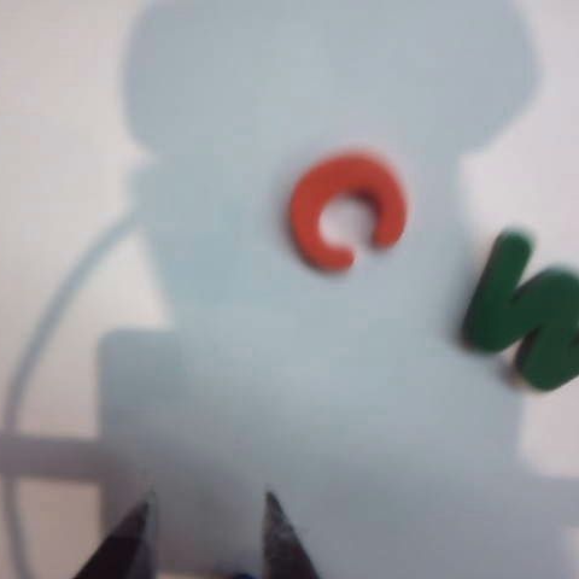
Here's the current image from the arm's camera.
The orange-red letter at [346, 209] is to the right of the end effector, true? yes
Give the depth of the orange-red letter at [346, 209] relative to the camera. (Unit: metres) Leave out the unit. 0.114
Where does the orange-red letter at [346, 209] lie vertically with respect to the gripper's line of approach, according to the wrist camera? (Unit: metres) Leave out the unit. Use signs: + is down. -0.036
